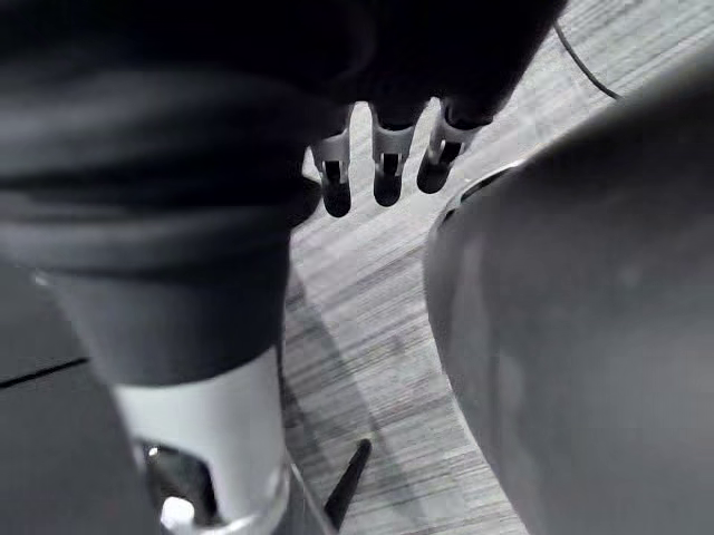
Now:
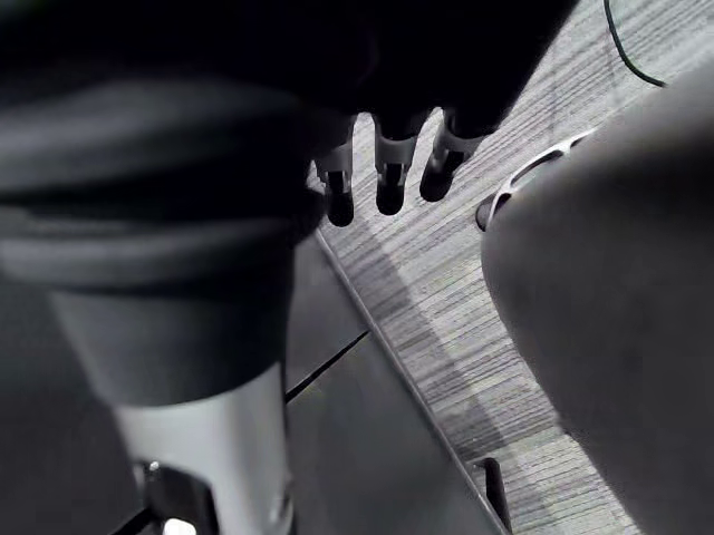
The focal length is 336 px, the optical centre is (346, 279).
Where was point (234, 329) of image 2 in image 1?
on the gripper
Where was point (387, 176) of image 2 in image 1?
on the gripper
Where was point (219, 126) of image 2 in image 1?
on the gripper
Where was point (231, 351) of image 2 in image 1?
on the gripper
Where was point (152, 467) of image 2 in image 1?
on the gripper
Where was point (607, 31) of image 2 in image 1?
hidden
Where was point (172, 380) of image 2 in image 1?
on the gripper
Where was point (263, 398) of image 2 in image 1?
on the gripper
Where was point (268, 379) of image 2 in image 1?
on the gripper
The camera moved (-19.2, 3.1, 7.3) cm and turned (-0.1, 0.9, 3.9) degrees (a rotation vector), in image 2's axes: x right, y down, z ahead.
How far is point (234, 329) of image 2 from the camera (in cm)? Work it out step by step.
Same point in image 1: it moves with the camera, so can't triangulate
Depth ≈ 6.5 cm
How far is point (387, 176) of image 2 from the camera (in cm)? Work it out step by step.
Same point in image 1: it moves with the camera, so can't triangulate
Depth ≈ 16.6 cm
